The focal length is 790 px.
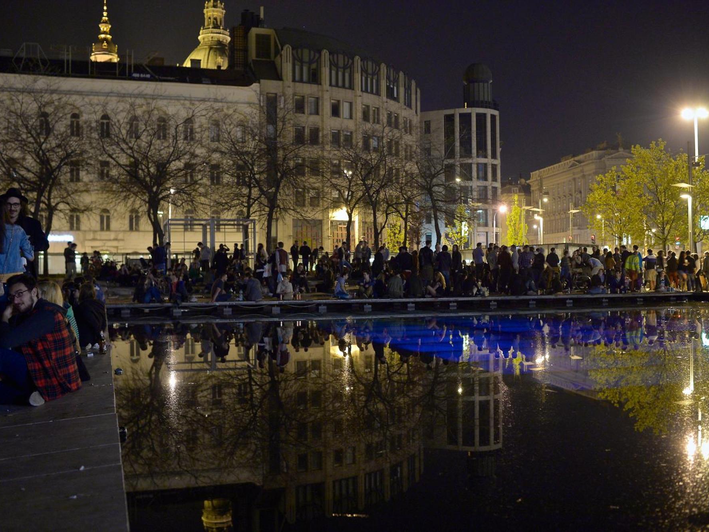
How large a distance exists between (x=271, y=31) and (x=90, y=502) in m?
68.1

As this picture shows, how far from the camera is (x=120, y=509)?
4188 millimetres

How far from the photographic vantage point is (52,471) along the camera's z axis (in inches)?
196

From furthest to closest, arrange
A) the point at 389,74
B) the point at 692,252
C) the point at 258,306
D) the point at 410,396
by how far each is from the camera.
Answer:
1. the point at 389,74
2. the point at 692,252
3. the point at 258,306
4. the point at 410,396

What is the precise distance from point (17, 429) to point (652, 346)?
1120 centimetres

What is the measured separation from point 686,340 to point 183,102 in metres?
47.8

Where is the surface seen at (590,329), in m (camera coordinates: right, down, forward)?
(5.33, 1.44, 17.78)

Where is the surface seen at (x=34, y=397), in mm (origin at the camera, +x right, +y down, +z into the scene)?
(-2896, 1191, 7189)

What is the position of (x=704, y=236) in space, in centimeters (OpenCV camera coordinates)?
(2492, -208, 5588)

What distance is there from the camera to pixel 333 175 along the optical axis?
50.6m

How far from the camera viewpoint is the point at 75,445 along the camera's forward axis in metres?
5.69

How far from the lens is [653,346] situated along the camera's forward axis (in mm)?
14083

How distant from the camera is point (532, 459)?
6.31 metres

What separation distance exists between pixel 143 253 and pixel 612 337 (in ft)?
93.7

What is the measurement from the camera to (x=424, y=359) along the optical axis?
12.7 metres

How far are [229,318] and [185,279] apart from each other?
8193mm

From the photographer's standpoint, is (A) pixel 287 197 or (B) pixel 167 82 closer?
(A) pixel 287 197

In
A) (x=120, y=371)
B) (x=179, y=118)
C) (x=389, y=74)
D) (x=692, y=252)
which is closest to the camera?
(x=120, y=371)

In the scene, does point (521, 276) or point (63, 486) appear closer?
point (63, 486)

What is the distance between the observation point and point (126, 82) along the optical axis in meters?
56.1

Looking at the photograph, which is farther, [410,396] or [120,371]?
[120,371]

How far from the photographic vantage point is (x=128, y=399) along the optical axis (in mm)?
9096

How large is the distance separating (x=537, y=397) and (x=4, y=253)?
21.1 feet
